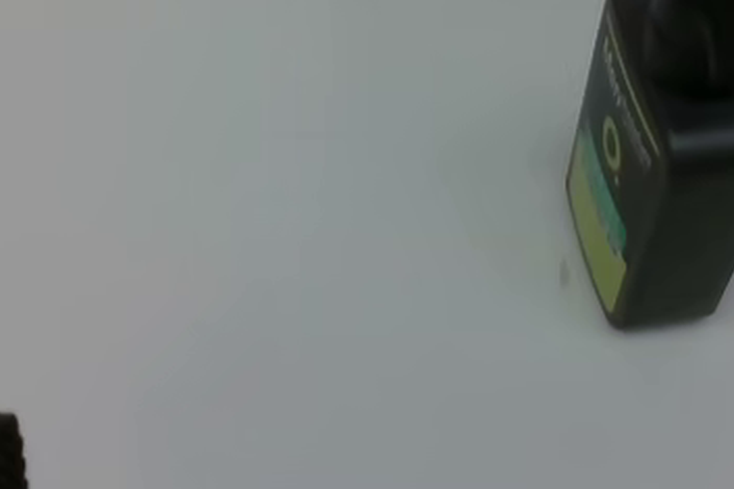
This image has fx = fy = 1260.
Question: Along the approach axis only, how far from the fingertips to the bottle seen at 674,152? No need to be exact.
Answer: 20 cm

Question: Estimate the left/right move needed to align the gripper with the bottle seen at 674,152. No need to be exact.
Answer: right 7 cm

